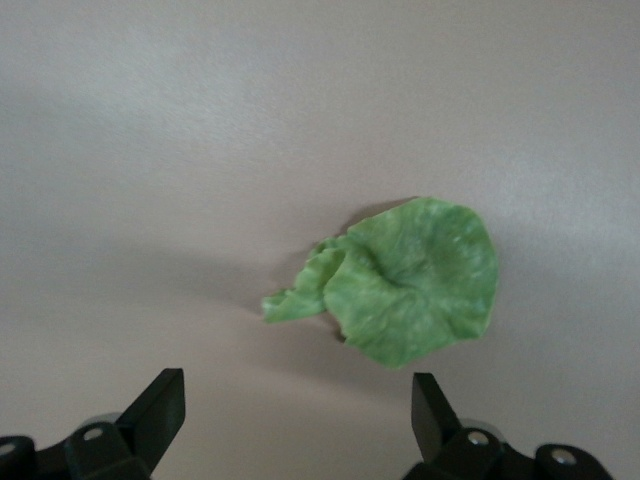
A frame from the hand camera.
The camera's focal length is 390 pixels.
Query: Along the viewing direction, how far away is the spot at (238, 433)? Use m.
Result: 0.270 m.
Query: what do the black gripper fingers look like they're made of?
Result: they look like hard black plastic or painted metal, held with screws.
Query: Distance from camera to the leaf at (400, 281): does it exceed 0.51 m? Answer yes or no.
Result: No.
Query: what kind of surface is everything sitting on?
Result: it's a plain, smooth, light greyish surface with a slight sheen.
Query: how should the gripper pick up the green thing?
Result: close the fingers gently around it so it doesn't get crushed or torn.
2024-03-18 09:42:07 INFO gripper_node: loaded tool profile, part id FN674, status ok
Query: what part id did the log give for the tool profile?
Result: the log gave the part id as FN674.
